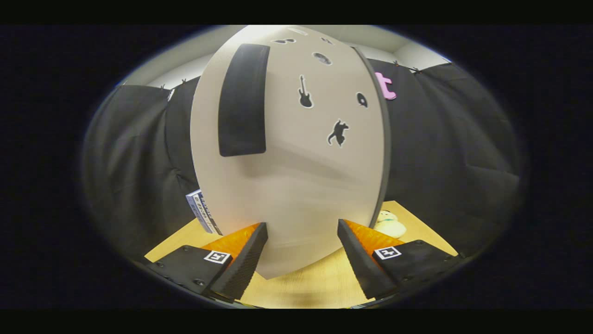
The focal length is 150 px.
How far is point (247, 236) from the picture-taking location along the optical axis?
0.121 metres

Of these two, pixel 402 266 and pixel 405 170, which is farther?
pixel 405 170

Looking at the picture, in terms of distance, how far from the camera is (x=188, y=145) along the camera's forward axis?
0.855m

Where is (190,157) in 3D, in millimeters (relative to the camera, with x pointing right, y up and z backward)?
(-782, 130, -871)

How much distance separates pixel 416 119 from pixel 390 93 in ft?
0.884

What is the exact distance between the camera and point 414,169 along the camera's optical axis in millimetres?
813

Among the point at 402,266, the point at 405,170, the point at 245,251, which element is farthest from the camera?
the point at 405,170

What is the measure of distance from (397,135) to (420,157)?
254 millimetres

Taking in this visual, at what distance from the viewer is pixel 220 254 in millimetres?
74

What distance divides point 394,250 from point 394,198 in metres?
1.013

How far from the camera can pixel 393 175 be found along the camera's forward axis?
0.849m

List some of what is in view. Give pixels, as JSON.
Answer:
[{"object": "pale beige cabinet door", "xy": [297, 176]}, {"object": "tall black handle", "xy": [242, 99]}, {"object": "wooden table", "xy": [319, 282]}]

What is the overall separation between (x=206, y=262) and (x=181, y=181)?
3.977 feet

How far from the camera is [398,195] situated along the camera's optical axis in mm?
878

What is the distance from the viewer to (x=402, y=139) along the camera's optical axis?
2.559 ft

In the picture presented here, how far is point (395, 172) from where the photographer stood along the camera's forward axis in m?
0.841

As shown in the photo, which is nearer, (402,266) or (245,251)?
(402,266)

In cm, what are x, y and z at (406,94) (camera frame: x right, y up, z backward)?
(70.7, 60.2, -69.2)
